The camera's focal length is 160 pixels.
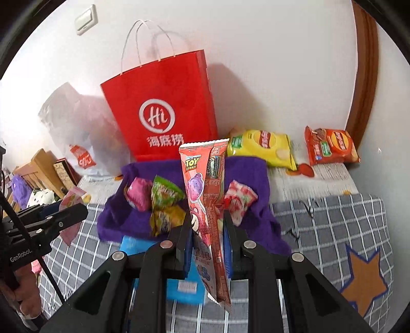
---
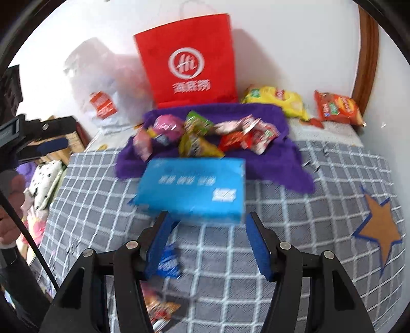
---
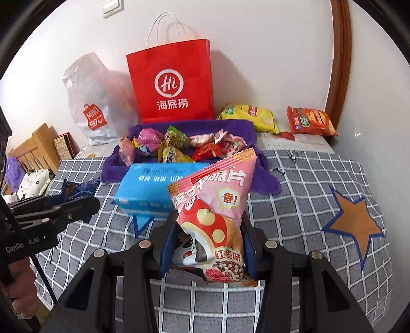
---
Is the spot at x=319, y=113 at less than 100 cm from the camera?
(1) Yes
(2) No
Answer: 1
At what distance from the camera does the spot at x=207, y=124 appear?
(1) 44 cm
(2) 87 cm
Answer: 1
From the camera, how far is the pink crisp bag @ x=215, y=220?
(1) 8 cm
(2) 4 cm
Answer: 1
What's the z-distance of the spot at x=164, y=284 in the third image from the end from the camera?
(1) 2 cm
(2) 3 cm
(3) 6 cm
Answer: 3
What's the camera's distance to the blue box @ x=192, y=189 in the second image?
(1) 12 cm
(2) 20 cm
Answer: 2
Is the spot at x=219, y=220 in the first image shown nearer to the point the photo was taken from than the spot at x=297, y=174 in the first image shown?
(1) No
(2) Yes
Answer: 2
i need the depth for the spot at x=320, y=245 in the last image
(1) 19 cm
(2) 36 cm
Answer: 1
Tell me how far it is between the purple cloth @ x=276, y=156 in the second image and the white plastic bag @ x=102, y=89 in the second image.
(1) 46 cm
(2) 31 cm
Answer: 1
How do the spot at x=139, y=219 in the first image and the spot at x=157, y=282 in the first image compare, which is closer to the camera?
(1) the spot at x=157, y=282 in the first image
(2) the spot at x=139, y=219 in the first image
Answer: 1
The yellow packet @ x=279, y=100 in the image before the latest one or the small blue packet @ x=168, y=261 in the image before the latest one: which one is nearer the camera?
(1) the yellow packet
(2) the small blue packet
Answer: 2
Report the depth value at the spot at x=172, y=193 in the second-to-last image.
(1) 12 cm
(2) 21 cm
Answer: 2
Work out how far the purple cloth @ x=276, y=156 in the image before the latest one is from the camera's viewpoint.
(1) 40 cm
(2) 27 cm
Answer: 2
